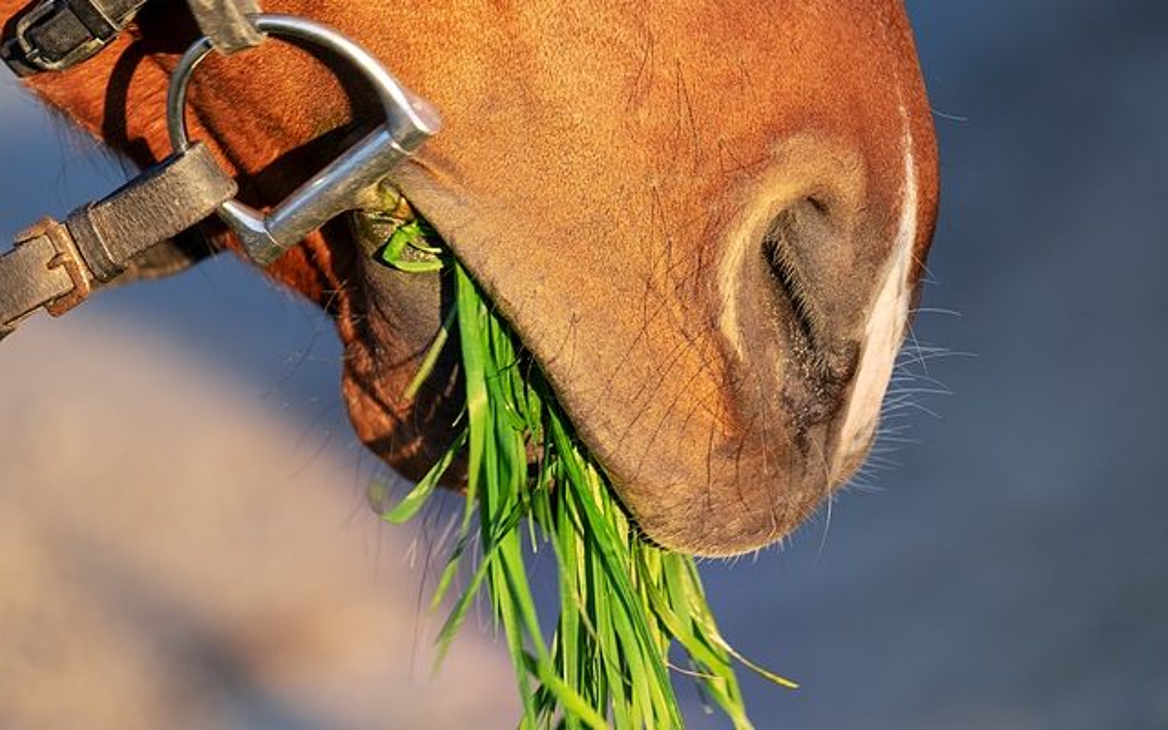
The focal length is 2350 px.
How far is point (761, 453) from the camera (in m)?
0.721
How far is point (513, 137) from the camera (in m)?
0.683
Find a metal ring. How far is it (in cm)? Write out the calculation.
Location: (331, 41)
Endpoints: (174, 70), (437, 114)
Apparent span = √((437 - 174)² + (114 - 70)²) = 267 px
Actual span ≈ 7.6 cm
Depth = focal length · actual span / apparent span = 2350 · 7.6 / 267 = 66.9 cm
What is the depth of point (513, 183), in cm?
68.7
